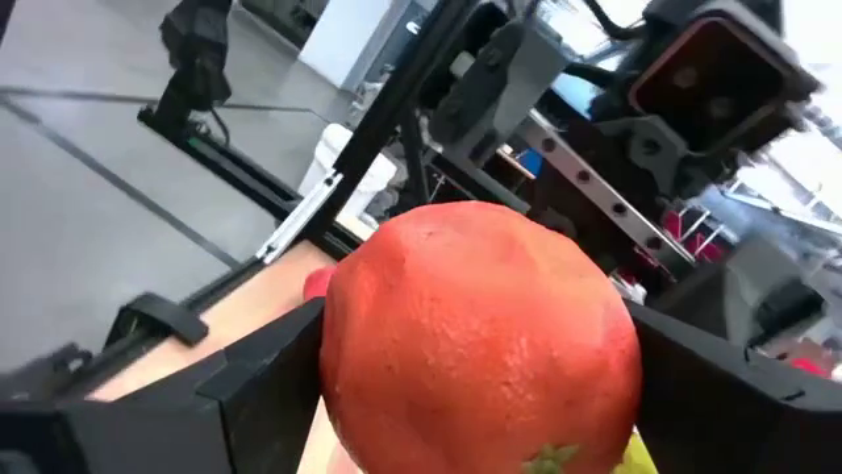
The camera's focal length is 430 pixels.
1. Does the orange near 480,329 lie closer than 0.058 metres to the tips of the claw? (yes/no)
yes
